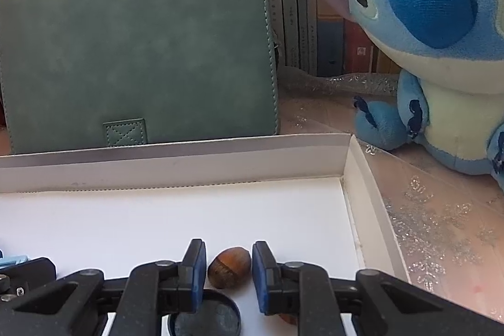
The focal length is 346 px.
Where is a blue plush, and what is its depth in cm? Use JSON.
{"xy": [463, 41], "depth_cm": 12.5}
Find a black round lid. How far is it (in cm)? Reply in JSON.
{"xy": [204, 319], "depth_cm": 14.6}
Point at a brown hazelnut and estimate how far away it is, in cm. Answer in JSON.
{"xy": [230, 267], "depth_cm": 15.6}
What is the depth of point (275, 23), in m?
0.271
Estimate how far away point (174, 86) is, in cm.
22.2
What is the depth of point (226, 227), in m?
0.189
